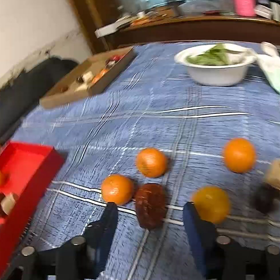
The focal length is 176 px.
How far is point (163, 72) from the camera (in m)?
0.37
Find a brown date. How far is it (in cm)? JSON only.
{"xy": [150, 208], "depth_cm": 14.5}
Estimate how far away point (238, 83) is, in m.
0.26
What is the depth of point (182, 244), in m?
0.14
